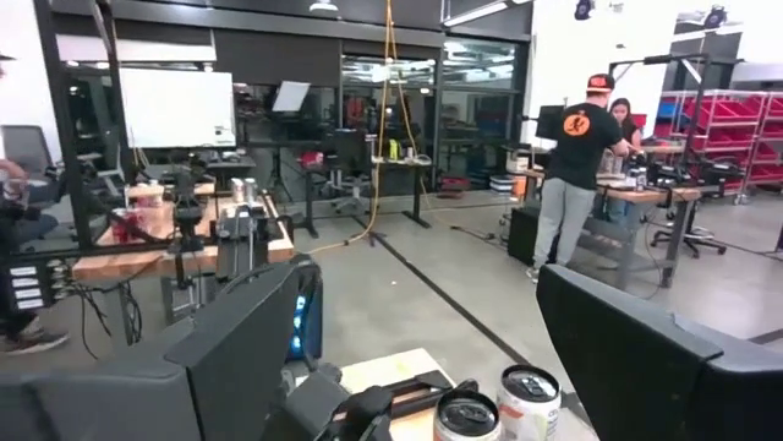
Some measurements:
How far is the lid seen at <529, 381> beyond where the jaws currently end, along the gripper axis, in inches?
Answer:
8.1 inches
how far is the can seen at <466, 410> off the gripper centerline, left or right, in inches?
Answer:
Right by 2.2 inches
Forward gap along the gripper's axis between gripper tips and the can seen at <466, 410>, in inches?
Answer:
6.6 inches
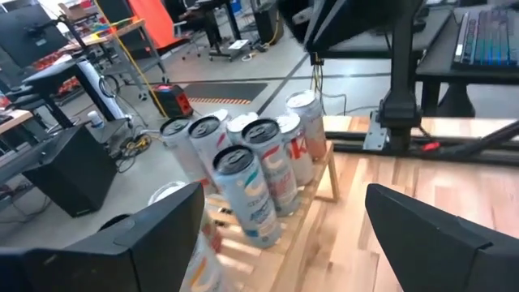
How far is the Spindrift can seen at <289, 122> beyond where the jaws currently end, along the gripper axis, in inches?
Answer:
11.9 inches
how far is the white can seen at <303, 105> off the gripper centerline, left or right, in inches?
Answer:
Right by 2.3 inches
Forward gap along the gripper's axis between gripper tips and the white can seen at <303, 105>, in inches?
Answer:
13.5 inches
